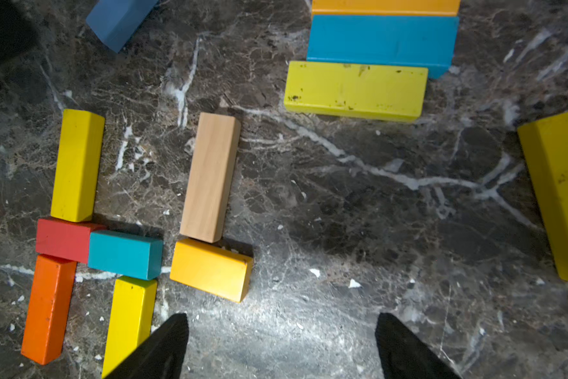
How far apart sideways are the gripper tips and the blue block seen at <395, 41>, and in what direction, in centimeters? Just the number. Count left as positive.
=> -7.4
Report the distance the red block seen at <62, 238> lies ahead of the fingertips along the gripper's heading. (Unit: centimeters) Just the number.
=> 9.2
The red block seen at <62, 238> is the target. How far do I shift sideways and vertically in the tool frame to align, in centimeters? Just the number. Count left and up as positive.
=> 19.2, -2.6
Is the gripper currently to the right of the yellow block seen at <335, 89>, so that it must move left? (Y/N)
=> N.
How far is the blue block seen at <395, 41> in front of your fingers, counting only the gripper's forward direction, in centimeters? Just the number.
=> 10.8
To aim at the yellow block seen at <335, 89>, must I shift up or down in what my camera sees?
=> up
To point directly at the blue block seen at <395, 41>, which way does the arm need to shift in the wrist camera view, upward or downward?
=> up
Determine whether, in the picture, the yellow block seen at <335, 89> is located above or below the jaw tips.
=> Above.
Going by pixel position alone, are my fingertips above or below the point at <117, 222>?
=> Below.
